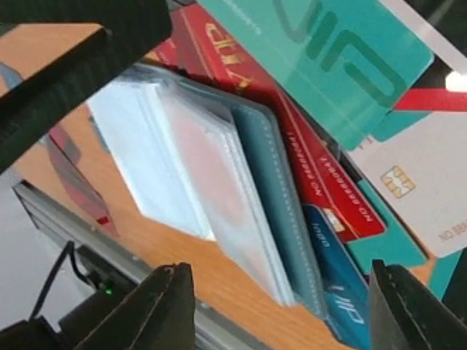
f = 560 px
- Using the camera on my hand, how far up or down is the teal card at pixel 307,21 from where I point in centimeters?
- Up 2.2 cm
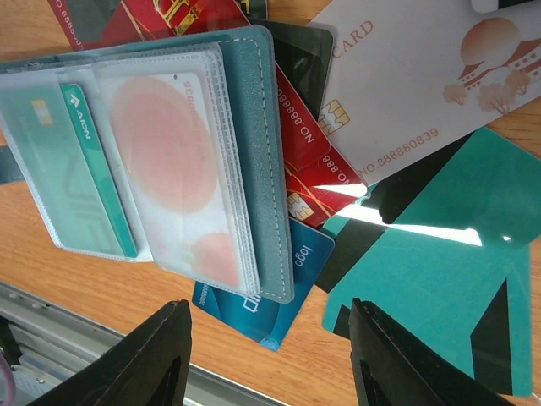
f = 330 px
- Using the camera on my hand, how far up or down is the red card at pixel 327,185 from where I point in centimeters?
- Up 2.5 cm
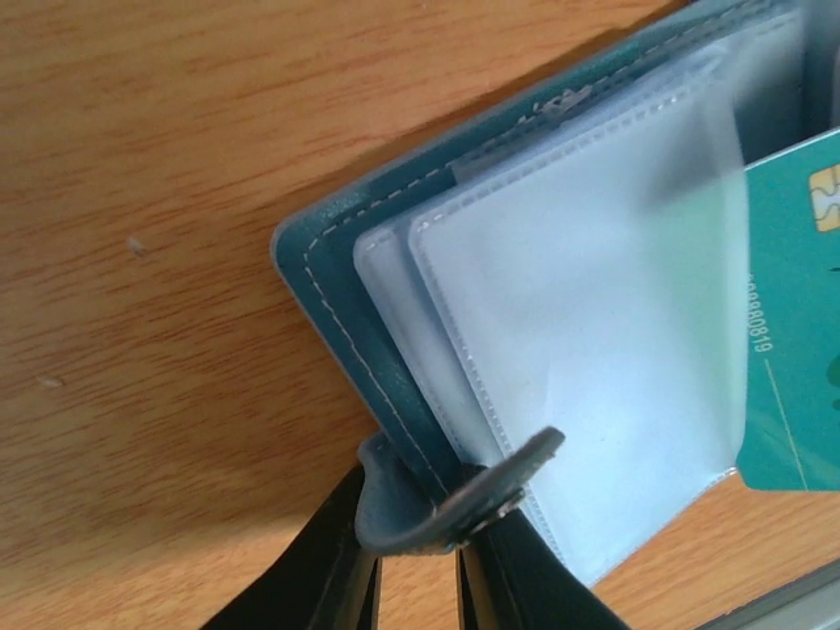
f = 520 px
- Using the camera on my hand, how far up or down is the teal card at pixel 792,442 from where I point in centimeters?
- Up 0.3 cm
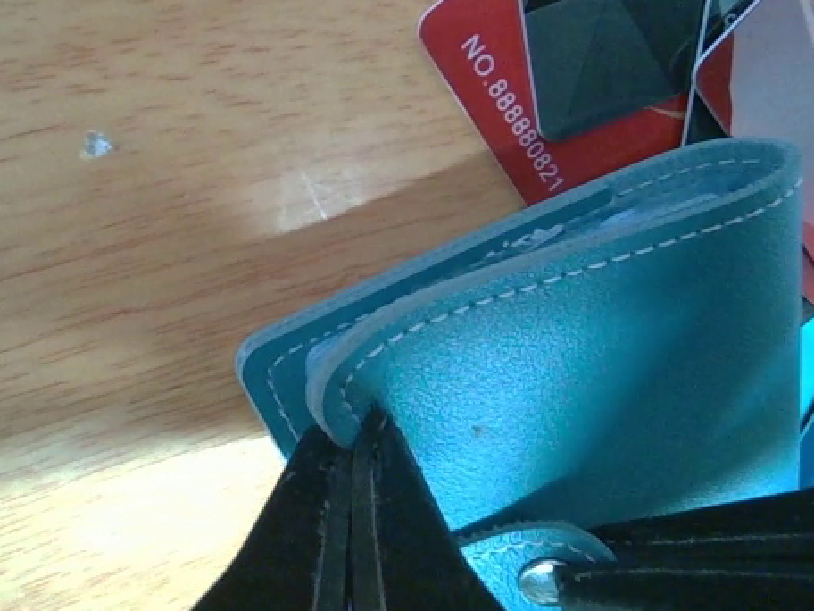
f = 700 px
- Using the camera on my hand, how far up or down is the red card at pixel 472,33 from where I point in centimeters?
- Up 5.5 cm
